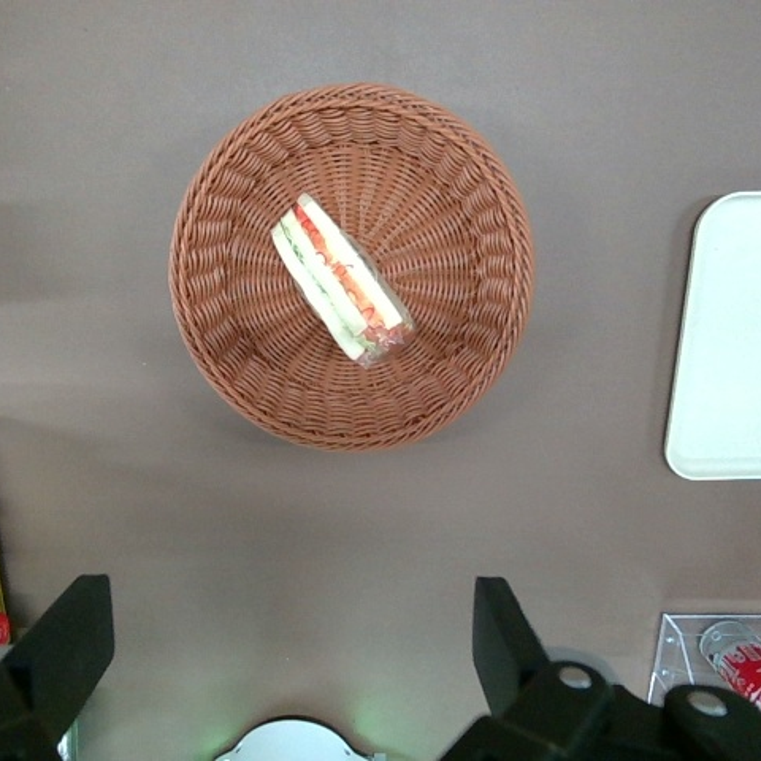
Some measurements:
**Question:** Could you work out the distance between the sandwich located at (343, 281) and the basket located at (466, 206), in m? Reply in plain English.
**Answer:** About 0.139 meters, straight-line.

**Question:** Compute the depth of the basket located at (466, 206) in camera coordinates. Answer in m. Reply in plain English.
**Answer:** Somewhere near 0.511 meters.

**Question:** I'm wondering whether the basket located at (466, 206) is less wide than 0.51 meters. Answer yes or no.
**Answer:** Yes

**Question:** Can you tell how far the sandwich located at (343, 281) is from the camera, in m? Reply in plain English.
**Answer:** About 0.452 meters from the camera.

